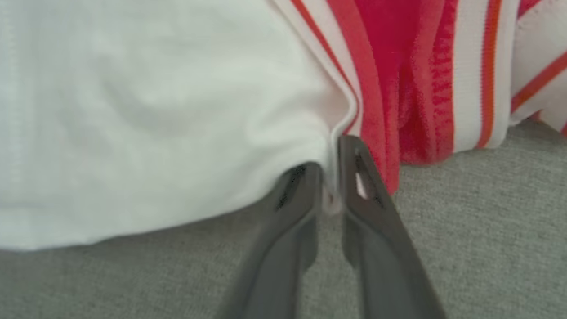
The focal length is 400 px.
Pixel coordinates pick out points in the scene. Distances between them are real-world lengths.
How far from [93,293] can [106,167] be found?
4.8cm

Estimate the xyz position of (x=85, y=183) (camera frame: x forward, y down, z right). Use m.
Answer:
(0.122, 0.007, -0.057)

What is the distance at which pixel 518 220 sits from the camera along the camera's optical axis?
5.08 inches

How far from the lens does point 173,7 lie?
0.362 ft

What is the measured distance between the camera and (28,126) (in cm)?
12.3

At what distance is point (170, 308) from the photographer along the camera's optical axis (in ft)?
0.453

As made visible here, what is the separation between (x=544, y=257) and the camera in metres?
0.127

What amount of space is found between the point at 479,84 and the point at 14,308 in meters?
0.167

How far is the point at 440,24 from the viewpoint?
111mm

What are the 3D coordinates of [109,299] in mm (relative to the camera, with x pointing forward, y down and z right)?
(141, 45, -56)

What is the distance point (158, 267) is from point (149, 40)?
74mm

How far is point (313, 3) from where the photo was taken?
4.32 inches

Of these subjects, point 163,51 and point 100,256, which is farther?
point 100,256

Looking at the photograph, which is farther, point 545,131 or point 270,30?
point 545,131

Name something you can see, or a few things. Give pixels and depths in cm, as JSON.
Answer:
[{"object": "white sleeve", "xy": [120, 29], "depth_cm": 11.3}]

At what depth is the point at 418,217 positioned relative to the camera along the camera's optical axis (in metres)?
0.132

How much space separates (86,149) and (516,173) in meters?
0.136
